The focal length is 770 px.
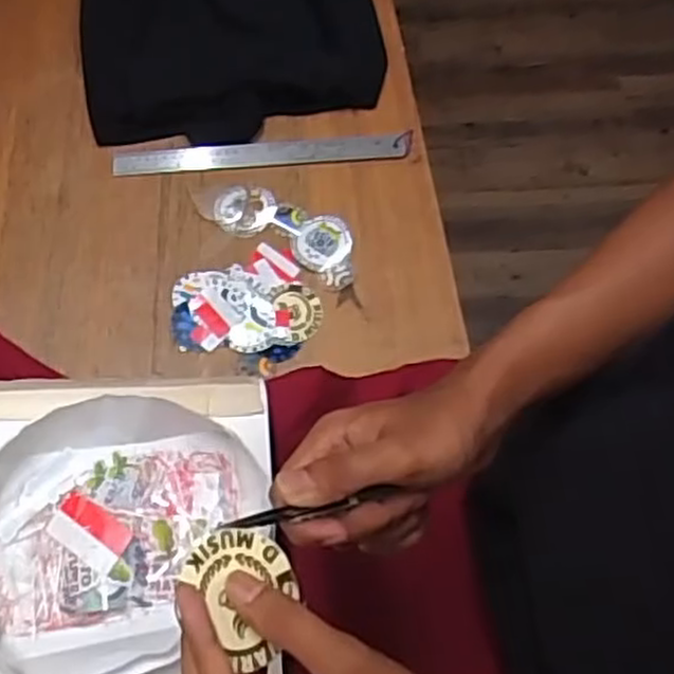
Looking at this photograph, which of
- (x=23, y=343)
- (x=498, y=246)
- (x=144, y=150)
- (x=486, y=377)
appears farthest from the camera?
(x=498, y=246)

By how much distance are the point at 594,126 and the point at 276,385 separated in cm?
150.3

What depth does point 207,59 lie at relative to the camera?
33.61 inches

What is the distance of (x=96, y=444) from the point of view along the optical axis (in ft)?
1.815

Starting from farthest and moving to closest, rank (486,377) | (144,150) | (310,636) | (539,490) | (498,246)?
1. (498,246)
2. (144,150)
3. (539,490)
4. (486,377)
5. (310,636)

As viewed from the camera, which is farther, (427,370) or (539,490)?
(427,370)

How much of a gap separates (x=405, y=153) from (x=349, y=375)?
0.267 meters

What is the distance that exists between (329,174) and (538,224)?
102.8 centimetres

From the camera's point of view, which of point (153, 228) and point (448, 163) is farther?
point (448, 163)

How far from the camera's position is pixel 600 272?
1.564ft

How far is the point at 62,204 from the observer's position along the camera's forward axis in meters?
0.805

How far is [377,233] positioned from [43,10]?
0.514 metres

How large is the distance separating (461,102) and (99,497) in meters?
1.560

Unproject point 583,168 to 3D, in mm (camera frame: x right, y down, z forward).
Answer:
(566, -403, 1856)

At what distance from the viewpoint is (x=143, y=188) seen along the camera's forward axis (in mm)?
818

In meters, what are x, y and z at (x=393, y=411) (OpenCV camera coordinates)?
(0.028, 0.036, 0.446)

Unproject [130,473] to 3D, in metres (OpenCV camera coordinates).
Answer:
(-0.145, 0.092, 0.549)

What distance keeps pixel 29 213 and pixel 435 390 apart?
540 millimetres

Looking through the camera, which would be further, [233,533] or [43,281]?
[43,281]

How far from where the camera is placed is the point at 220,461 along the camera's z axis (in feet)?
1.848

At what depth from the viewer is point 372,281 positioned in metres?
0.810

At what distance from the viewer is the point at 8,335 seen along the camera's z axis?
29.37 inches

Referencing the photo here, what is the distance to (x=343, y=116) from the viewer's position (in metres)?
0.878
